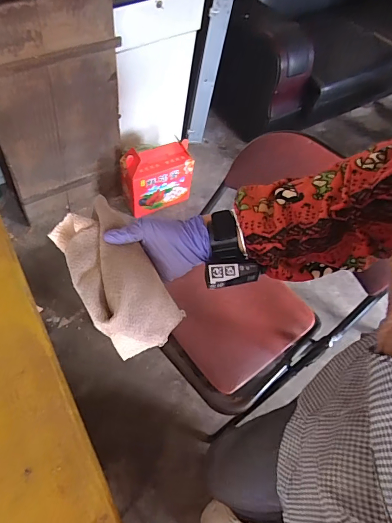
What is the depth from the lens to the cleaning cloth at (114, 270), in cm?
47.5
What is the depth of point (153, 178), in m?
1.475
